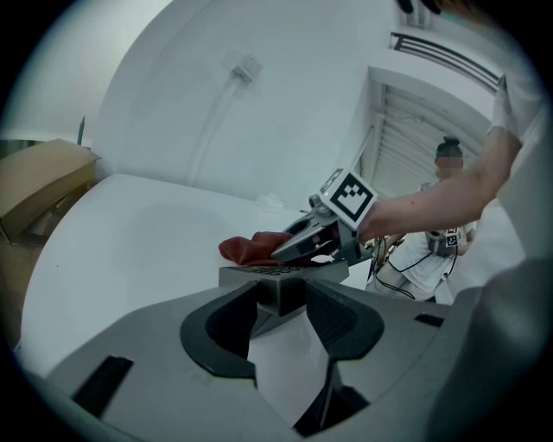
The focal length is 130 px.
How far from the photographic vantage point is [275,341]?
0.480 feet

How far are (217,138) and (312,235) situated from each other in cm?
49.4

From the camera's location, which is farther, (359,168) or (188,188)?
(359,168)

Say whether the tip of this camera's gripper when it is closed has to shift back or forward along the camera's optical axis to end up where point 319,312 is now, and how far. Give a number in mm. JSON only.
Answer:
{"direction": "back", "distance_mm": 37}

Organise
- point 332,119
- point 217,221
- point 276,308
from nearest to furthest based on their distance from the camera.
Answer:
point 276,308 → point 217,221 → point 332,119

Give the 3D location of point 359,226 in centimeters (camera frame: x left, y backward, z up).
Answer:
(-12.9, -18.6, -1.0)

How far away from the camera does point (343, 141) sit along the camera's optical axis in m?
1.135

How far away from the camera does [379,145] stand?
2.081 meters

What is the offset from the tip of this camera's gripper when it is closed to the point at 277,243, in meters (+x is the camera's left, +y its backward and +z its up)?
(0.008, -0.107, 0.014)

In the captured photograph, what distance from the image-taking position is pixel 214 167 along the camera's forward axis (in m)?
0.482

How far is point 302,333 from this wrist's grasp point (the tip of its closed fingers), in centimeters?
15.3

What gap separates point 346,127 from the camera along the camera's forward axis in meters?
1.020

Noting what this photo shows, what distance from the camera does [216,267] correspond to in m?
0.209

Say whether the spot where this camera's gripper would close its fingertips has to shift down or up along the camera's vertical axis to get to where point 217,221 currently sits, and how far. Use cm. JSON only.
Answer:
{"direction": "up", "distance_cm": 5.1}

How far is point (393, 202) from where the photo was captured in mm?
178

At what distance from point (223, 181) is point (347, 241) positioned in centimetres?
54.9

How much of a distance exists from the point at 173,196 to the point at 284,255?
1.173ft

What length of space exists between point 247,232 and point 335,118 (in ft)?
3.568

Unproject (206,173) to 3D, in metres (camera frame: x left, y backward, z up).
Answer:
(0.291, -0.473, 0.190)

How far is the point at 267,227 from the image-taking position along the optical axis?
460mm

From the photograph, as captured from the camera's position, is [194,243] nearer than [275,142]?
Yes

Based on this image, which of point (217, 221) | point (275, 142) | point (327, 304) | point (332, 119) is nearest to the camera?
point (327, 304)

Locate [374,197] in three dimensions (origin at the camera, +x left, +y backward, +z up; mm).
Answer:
(-140, -162, 34)

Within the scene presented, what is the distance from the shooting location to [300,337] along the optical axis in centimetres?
16.7

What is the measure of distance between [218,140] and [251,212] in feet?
1.029

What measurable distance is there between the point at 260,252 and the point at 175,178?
1.479 feet

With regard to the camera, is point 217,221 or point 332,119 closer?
point 217,221
